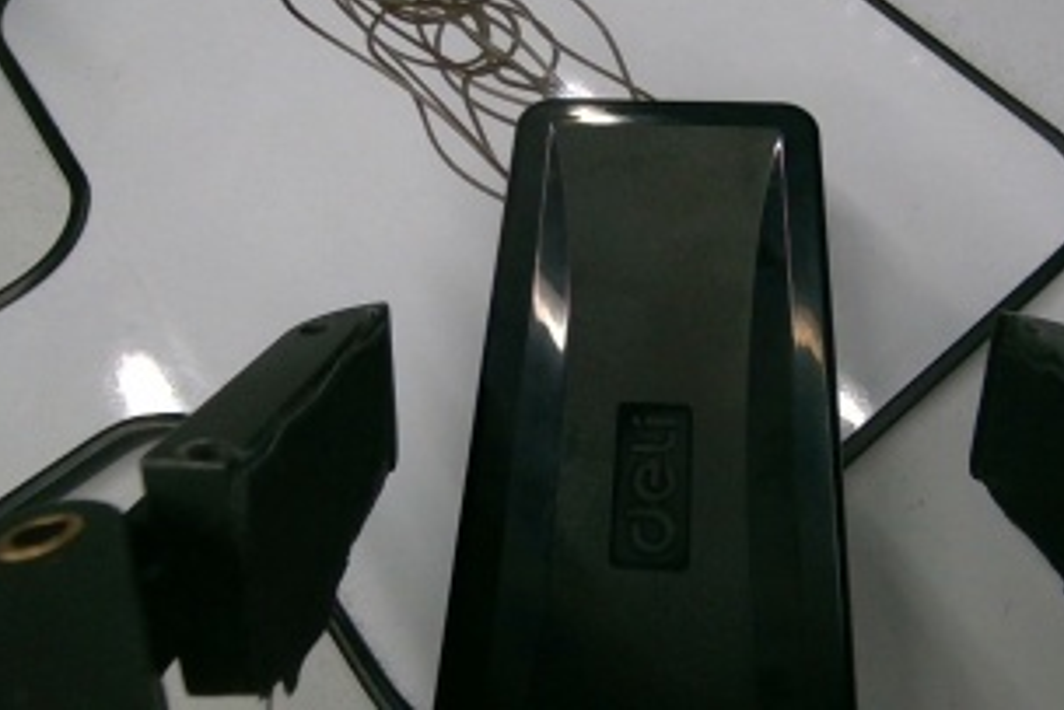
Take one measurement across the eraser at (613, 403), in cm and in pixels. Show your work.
Physical size ~ 4.7 cm
Endpoints: (481, 403), (831, 403)
Size in pixels = 831 - 481 = 350 px
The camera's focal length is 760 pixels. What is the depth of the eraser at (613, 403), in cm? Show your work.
Depth = focal length * physical size / size in pixels = 760 * 4.7 / 350 = 10.2 cm
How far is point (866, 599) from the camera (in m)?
0.120
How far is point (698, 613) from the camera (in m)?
0.091
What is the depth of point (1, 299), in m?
0.148
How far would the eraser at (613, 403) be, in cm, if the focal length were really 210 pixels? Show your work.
Depth = focal length * physical size / size in pixels = 210 * 4.7 / 350 = 2.8 cm
